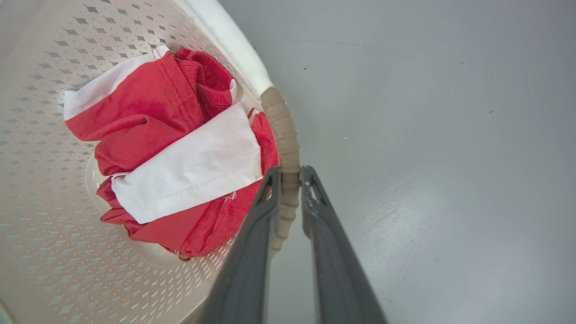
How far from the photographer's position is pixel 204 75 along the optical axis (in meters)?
0.244

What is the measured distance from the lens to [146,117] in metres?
0.223

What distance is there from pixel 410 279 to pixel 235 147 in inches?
10.36

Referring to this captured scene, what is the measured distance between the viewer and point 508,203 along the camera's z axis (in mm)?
247

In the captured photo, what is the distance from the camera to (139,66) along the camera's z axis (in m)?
0.229

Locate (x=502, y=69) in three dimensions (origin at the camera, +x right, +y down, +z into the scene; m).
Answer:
(0.237, -0.098, 0.232)

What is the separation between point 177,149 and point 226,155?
0.156ft

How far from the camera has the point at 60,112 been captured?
0.240m

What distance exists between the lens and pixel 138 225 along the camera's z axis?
0.757ft

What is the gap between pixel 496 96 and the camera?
0.235m

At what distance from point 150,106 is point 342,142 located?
8.34 inches

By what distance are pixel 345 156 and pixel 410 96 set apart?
0.097 m

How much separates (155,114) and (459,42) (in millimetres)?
335

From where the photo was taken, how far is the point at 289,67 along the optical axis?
256mm

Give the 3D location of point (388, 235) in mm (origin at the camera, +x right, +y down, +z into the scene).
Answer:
(124, 91, 266)

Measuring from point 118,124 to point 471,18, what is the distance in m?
0.389

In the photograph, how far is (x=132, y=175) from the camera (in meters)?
0.213

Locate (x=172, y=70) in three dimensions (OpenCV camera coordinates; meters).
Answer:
(-0.117, -0.091, 0.229)
